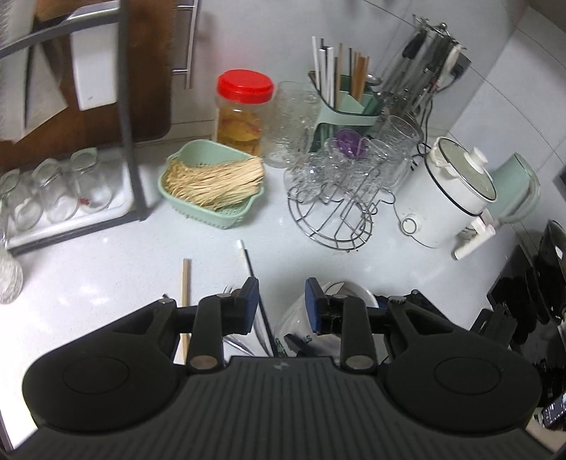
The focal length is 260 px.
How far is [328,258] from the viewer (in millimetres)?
428

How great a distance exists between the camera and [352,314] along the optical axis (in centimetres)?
8.9

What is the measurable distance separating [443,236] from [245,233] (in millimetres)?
396

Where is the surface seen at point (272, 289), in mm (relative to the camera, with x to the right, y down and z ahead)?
(-14, 94, 366)

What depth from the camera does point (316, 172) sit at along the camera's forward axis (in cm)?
40.2

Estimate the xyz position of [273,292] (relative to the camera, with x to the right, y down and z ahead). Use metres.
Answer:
(-0.013, 0.098, 0.364)

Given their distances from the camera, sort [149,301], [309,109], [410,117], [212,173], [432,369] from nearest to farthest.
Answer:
[432,369]
[149,301]
[212,173]
[309,109]
[410,117]

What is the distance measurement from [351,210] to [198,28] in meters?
0.428

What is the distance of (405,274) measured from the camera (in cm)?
45.5

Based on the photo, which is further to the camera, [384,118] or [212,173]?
[384,118]

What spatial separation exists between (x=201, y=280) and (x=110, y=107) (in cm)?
27.4

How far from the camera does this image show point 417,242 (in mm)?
519

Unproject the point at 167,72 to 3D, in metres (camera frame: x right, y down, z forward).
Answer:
(-0.160, -0.209, 0.302)

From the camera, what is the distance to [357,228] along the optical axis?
485mm

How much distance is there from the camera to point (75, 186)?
297 mm

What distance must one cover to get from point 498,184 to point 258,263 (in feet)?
2.462

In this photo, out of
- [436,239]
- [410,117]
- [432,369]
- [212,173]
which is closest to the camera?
[432,369]

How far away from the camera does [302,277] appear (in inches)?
15.43

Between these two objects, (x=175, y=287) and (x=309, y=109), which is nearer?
(x=175, y=287)

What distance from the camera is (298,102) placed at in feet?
1.339

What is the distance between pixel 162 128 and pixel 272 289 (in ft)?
0.943

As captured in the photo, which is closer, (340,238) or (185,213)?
(185,213)

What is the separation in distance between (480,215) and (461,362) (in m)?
0.552
